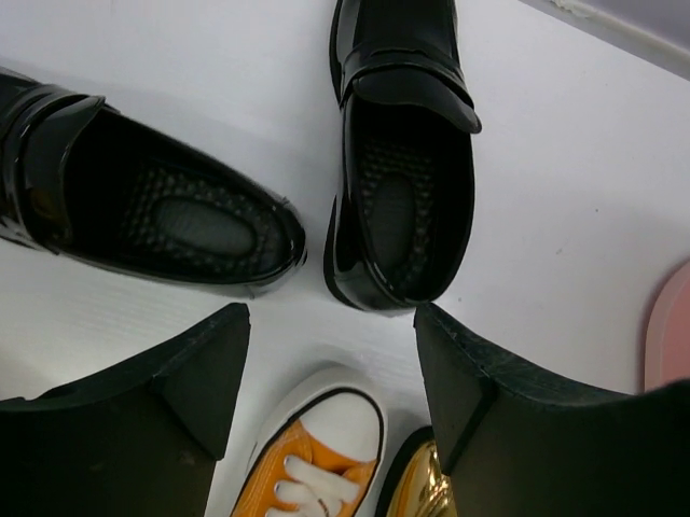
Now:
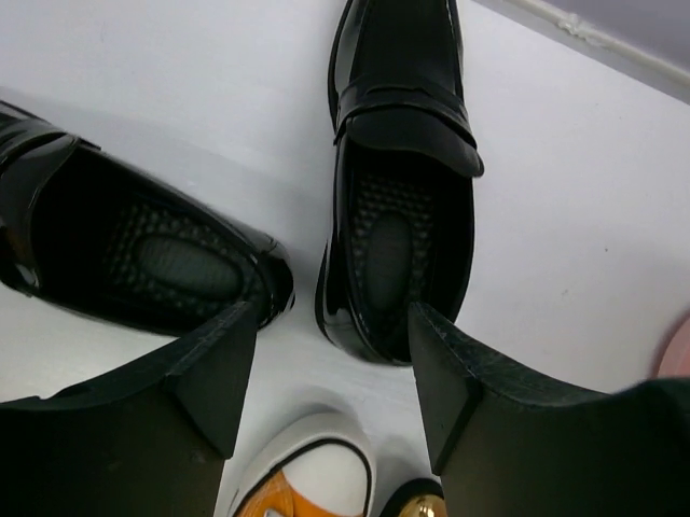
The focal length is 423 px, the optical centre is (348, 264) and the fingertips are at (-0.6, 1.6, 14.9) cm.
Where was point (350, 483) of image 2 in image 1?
[364, 429]
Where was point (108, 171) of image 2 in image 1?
[129, 133]
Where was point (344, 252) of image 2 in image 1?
[355, 208]
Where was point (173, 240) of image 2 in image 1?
[189, 202]
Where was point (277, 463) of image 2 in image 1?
[294, 413]
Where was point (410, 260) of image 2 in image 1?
[413, 218]
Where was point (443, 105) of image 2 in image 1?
[442, 65]
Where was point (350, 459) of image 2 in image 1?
[363, 406]
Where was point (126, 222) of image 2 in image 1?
[144, 186]
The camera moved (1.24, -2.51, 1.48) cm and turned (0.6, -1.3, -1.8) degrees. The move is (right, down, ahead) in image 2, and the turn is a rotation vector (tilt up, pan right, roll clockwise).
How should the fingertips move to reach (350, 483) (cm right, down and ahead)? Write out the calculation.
Same point in image 1: (364, 429)
Lens distortion: small
Without the rotation = (364, 429) rotated by (-0.6, 1.3, 1.8) degrees = (368, 435)
Parallax in y = 435 - 483 = -48 px
Pixels from centre = 435 - 264 = 171 px
Depth = (focal length * move down - pixels from centre * move ahead) / parallax = (423 * (-2.51) - 171 * 1.48) / (-48) = (-1061.73 - 253.08) / (-48) = -1314.81 / (-48) = 27.4 cm
Right of the camera = (x - centre x) * depth / focal length = (350 - 348) * 27.4 / 423 = 0.1 cm
Down from the camera = (y - centre y) * depth / focal length = (483 - 264) * 27.4 / 423 = 14.2 cm
From the fingertips = (right, down, depth) - fingertips = (0.1, 14.2, 27.4) - (-0.6, 1.6, 14.9) = (0.7, 12.6, 12.5) cm
If I closed now, would that point be between the fingertips? no
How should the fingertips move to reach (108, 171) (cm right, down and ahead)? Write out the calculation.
Same point in image 1: (129, 133)
Lens distortion: small
Without the rotation = (129, 133) rotated by (-0.6, 1.3, 1.8) degrees = (146, 133)
Parallax in x = 146 - 108 = 38 px
Pixels from centre = 146 - 348 = -202 px
Depth = (focal length * move right - pixels from centre * move ahead) / parallax = (423 * 1.24 - (-202) * 1.48) / 38 = (524.52 - (-298.96)) / 38 = 823.48 / 38 = 21.7 cm
Right of the camera = (x - centre x) * depth / focal length = (108 - 348) * 21.7 / 423 = -12.3 cm
Down from the camera = (y - centre y) * depth / focal length = (171 - 264) * 21.7 / 423 = -4.8 cm
From the fingertips = (right, down, depth) - fingertips = (-12.3, -4.8, 21.7) - (-0.6, 1.6, 14.9) = (-11.7, -6.4, 6.8) cm
If I closed now, would that point be between the fingertips? no
